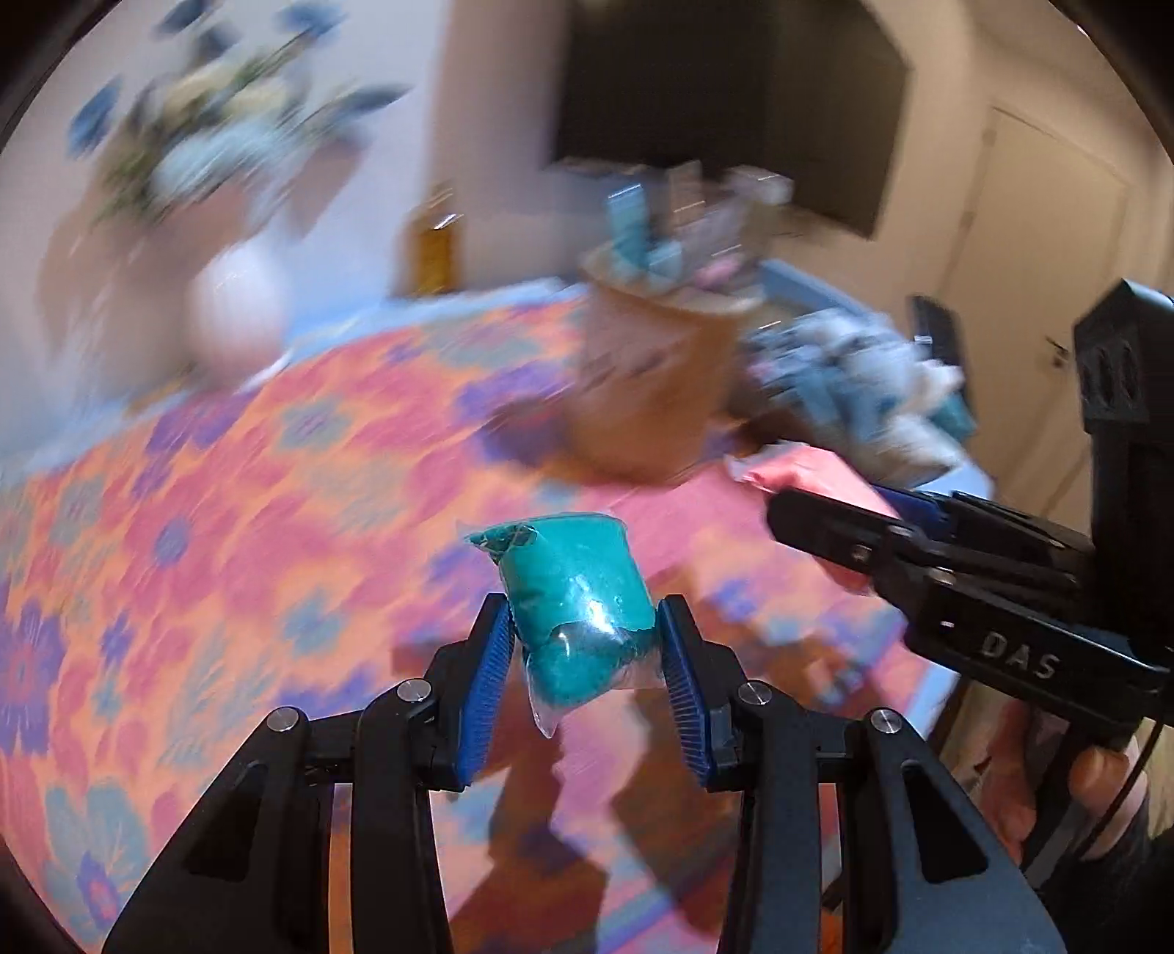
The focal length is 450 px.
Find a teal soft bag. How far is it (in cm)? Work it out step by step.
Position in the image: (577, 595)
Edge pixels: (541, 517), (605, 693)
Apparent span = √((605 - 541)² + (693 - 517)²) = 187 px
Physical span ≈ 4.8 cm
Distance = focal length × physical span / apparent span = 450 × 4.8 / 187 = 11.6 cm
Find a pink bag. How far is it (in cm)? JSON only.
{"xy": [793, 470], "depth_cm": 13.6}
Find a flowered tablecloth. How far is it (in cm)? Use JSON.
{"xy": [257, 500], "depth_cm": 21.6}
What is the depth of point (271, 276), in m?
0.265
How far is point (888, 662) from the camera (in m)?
0.192
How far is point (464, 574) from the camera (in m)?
0.208
